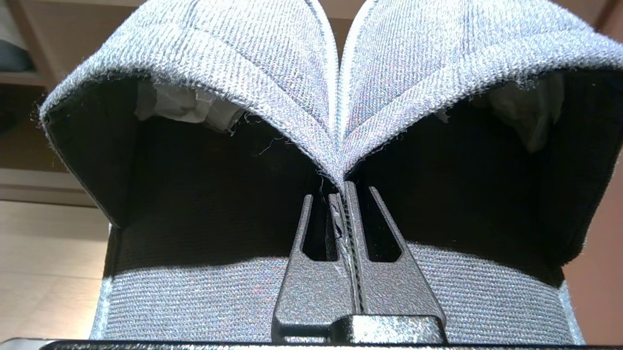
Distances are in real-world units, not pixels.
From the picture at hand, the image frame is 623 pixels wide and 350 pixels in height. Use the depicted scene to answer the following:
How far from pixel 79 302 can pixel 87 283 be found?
53mm

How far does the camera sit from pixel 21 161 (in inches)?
41.85

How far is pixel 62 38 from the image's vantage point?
75.5 cm

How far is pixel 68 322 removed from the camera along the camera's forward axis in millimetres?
729

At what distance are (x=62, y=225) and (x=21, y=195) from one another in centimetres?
18.7

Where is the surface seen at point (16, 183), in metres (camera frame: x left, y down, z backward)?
(0.923, 0.018, -0.973)

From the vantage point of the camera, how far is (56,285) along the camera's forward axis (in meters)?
0.798

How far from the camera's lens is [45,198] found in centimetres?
99.1

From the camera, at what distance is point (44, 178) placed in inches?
39.20

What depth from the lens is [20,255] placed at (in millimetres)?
863

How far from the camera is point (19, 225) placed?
94.1cm

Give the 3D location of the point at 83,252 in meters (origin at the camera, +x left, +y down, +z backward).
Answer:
(0.642, 0.212, -0.877)

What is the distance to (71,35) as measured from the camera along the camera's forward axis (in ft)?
2.563

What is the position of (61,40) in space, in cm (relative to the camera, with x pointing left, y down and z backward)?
(60.6, -33.3, -75.3)
